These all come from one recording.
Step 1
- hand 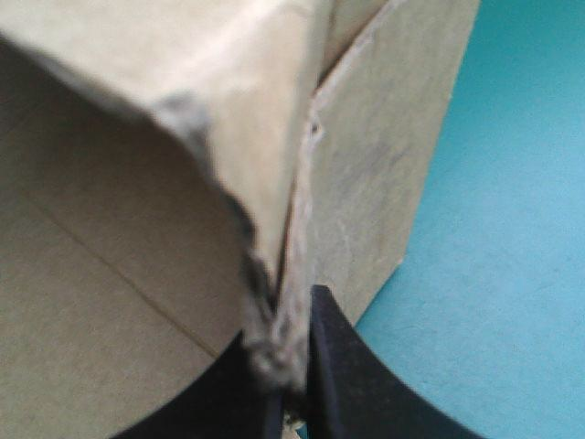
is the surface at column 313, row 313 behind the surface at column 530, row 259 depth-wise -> No
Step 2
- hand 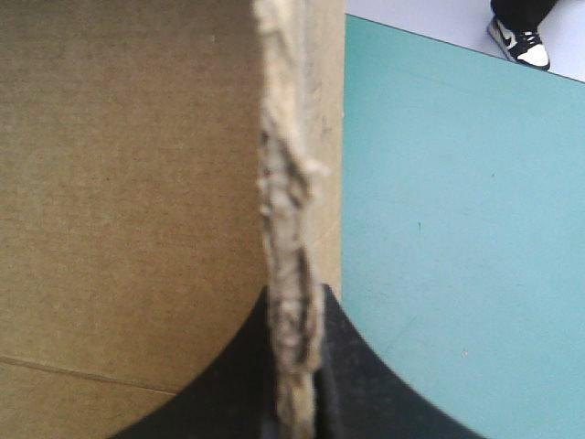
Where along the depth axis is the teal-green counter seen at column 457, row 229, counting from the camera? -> 17 inches
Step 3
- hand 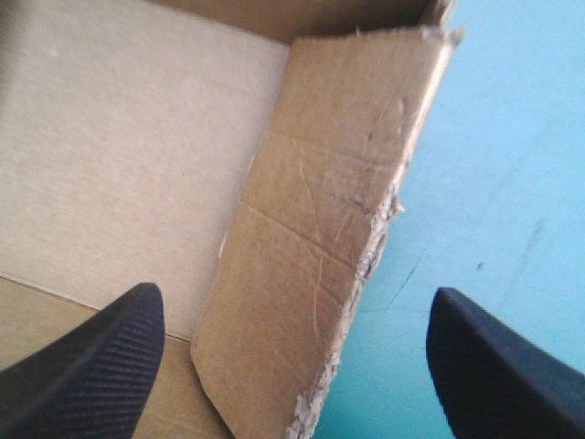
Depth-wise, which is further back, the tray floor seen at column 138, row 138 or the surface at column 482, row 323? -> The tray floor seen at column 138, row 138
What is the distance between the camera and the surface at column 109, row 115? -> 10 inches
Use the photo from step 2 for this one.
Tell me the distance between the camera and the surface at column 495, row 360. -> 15 inches
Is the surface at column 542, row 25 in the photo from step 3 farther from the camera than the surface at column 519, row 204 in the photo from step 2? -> No
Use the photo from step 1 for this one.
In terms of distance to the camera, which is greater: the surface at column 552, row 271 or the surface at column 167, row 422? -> The surface at column 552, row 271
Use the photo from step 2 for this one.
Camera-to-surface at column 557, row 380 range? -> 15 inches
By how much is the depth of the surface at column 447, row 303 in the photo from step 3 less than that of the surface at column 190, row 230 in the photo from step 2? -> 3 inches
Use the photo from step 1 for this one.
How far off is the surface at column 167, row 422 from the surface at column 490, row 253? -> 9 inches
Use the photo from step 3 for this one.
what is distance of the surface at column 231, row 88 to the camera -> 10 inches
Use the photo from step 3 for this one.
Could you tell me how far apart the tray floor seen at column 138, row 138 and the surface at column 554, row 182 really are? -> 9 inches
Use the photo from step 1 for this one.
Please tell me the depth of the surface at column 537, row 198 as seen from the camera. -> 10 inches
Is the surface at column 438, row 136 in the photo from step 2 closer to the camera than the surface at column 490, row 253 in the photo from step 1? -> No
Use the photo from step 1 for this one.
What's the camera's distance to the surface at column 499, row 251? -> 10 inches
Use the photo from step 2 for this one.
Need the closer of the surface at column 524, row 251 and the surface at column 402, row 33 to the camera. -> The surface at column 524, row 251
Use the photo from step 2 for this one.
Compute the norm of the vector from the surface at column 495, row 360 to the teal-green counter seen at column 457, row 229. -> 5 inches
